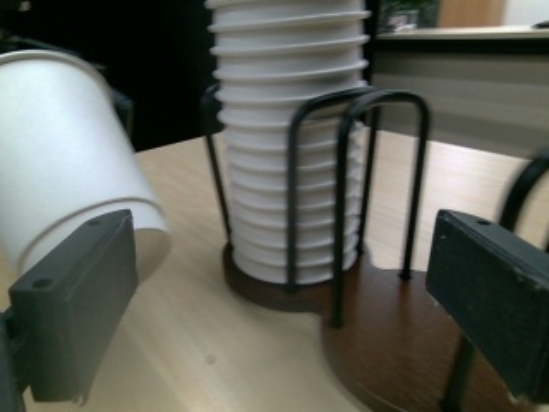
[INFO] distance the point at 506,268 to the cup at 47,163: 15.0 centimeters.
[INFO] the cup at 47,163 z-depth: 13.7 centimeters.
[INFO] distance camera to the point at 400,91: 19.1 centimeters.
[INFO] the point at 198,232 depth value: 32.9 centimeters.
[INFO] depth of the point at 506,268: 7.7 centimeters.
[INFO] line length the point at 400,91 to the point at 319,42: 4.7 centimeters.
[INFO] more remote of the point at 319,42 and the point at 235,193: The point at 235,193.
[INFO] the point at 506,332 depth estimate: 7.8 centimeters.
